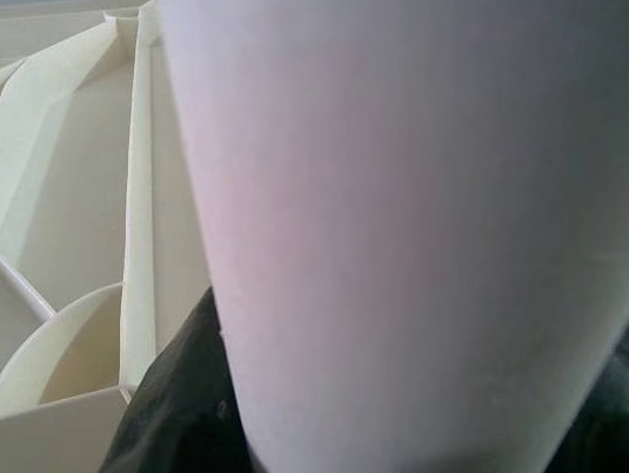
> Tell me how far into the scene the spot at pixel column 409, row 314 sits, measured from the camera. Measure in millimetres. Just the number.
52
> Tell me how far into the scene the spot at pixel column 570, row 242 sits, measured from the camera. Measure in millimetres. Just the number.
48
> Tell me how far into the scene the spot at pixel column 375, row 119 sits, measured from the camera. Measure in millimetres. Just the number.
45
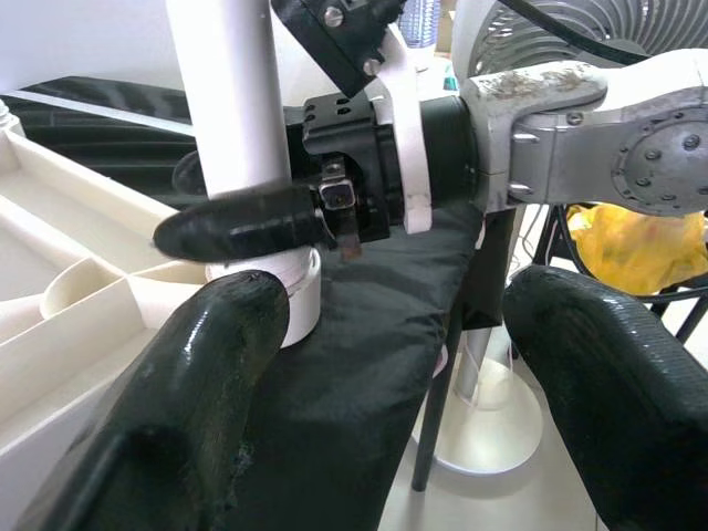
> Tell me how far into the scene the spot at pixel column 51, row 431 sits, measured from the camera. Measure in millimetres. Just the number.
174
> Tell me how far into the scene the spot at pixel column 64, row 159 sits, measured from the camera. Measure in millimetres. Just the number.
343
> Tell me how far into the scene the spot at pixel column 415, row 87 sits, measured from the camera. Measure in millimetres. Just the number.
158
